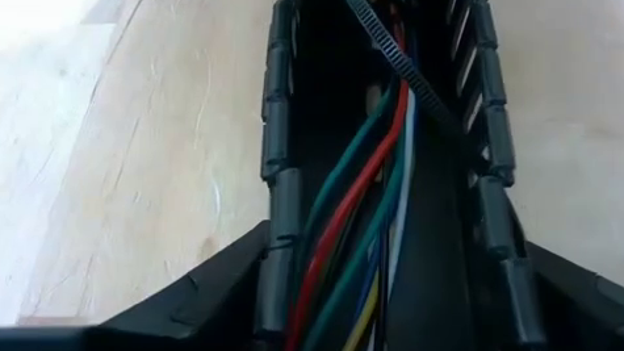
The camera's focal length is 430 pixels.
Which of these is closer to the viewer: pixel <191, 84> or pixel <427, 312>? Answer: Looks like pixel <427, 312>.
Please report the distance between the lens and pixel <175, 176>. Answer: I'd estimate 5.4 in.
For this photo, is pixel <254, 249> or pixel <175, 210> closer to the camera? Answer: It looks like pixel <254, 249> is nearer.
